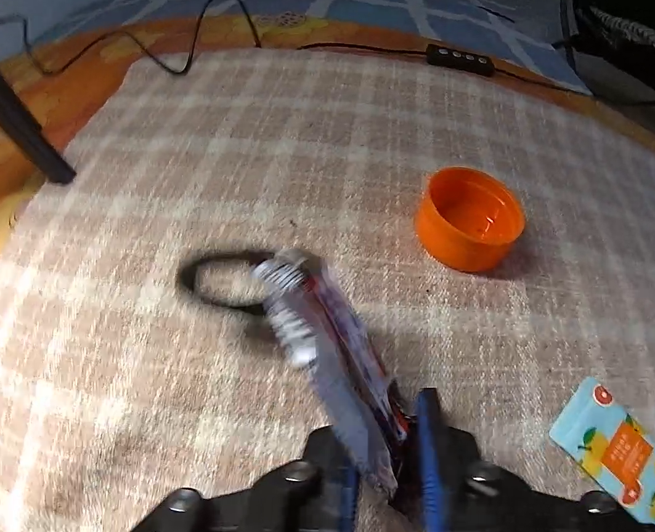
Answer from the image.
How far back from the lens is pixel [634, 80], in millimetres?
1035 mm
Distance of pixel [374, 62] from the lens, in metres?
0.254 m
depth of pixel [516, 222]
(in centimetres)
14.9 cm
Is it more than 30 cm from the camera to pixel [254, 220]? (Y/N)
N
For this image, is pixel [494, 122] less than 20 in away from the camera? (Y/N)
Y
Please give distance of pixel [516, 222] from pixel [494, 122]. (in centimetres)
12.1 cm
